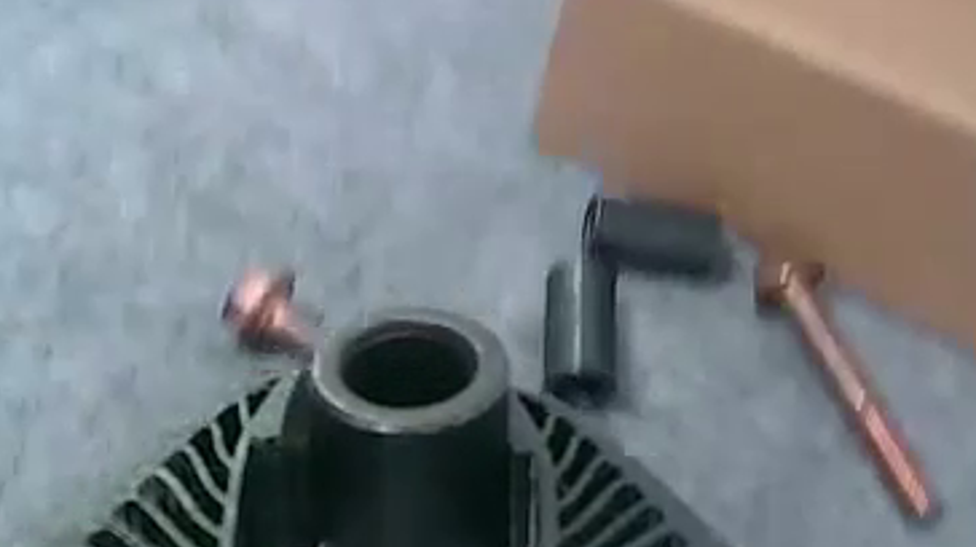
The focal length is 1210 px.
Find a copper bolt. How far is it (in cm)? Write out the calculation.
Pixel: (784, 280)
Edges: (774, 260), (905, 515)
Apparent span = √((905 − 774)² + (515 − 260)²) = 287 px
Real span ≈ 7.0 cm
Distance from the camera = focal length × real span / apparent span = 1210 × 7.0 / 287 = 29.5 cm
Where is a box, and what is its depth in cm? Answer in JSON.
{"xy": [969, 44], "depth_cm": 42.2}
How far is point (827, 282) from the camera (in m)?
0.336
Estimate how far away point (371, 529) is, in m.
0.121
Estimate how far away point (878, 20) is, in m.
0.423
